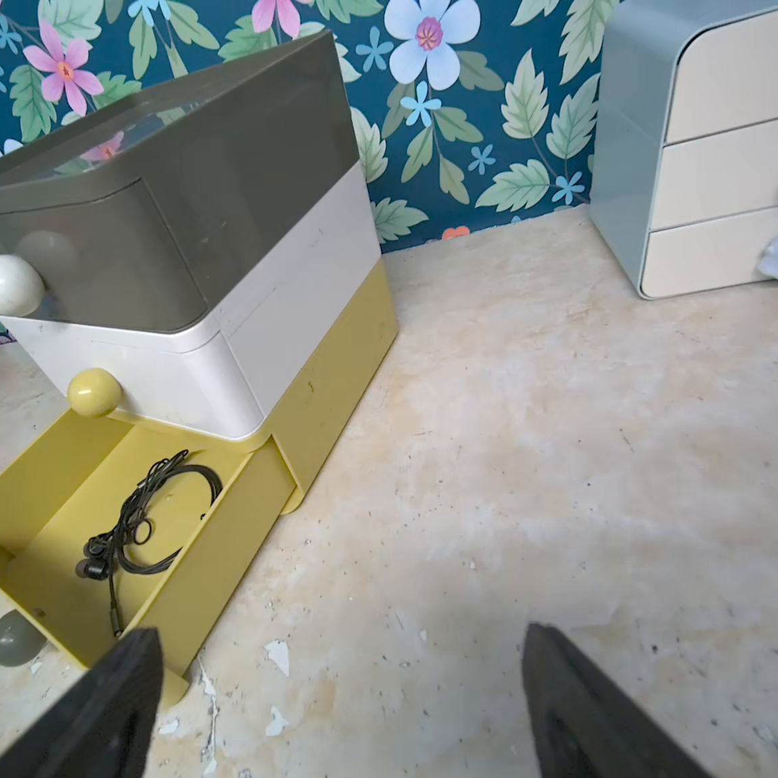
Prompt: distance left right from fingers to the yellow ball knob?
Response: Compared with the fingertips, the yellow ball knob sits off to the side by 14.1 cm to the left.

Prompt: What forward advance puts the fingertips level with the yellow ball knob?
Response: The approach-axis offset between the TCP and the yellow ball knob is 17.6 cm.

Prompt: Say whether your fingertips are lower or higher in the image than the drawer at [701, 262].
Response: In the image, the fingertips appear lower than the drawer at [701, 262].

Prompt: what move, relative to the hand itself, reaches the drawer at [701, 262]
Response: The three-part move needed to put the fingertips on the drawer at [701, 262] is 26.6 cm to the right, 2.1 cm up and 27.3 cm forward.

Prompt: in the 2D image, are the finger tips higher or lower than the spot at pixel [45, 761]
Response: In the 2D image, the finger tips appear higher than the spot at pixel [45, 761].

